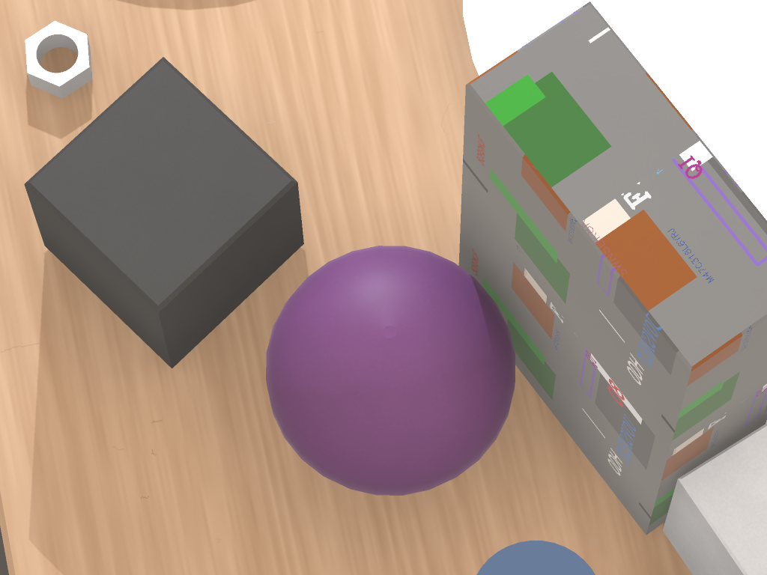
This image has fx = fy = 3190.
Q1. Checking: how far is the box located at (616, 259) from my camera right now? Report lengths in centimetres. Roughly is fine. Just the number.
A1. 80

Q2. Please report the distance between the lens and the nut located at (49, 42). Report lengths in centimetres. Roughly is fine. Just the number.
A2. 99

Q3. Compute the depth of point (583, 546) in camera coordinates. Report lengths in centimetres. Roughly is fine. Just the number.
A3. 94

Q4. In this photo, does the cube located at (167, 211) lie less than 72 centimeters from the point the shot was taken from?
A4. no

